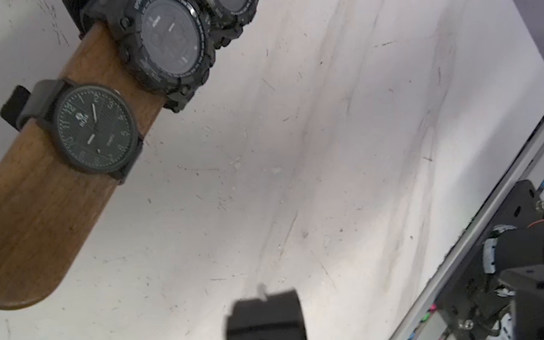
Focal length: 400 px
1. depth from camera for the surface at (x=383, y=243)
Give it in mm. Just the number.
385
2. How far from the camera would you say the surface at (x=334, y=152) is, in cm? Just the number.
37.9
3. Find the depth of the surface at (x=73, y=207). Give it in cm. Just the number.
19.3
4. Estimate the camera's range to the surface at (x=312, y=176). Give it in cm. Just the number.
36.2
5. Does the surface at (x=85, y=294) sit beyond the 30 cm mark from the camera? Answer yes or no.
No.
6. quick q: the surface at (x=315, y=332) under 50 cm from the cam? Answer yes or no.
Yes.
